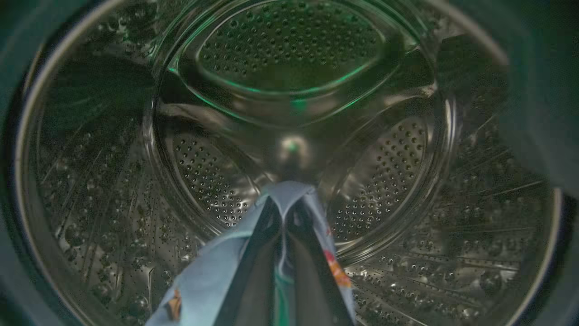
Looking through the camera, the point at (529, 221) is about 0.247 meters away.
